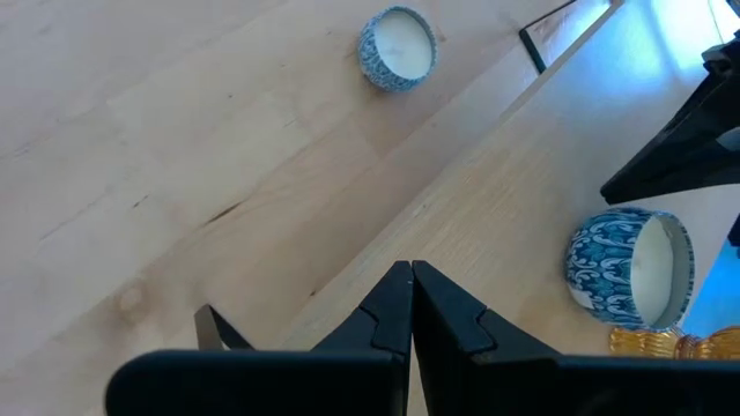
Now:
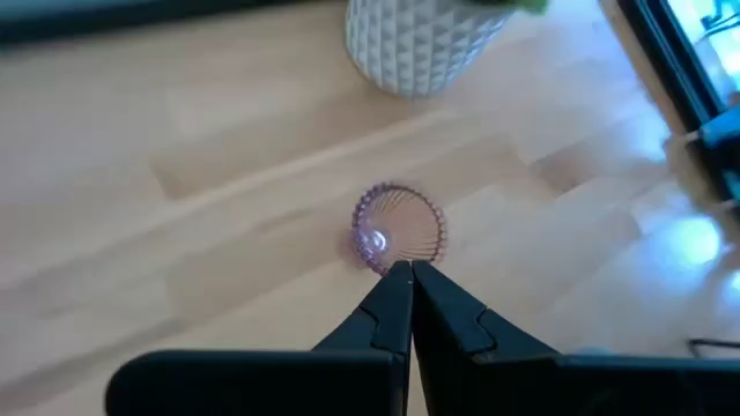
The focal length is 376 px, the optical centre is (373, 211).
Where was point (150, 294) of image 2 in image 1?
out of view
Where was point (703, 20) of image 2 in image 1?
out of view
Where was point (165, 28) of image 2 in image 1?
out of view
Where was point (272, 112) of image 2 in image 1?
out of view
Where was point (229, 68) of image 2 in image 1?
out of view
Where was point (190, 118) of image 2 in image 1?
out of view
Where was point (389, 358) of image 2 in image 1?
on the gripper
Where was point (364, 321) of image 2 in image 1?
on the gripper
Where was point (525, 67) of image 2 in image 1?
out of view
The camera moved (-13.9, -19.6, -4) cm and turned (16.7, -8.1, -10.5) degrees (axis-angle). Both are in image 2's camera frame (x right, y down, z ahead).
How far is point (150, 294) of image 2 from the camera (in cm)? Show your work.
Match in image 1: out of view, so can't triangulate
Estimated depth ≈ 26.8 cm
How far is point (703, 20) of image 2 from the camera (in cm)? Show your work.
Match in image 1: out of view, so can't triangulate
Estimated depth ≈ 58.7 cm
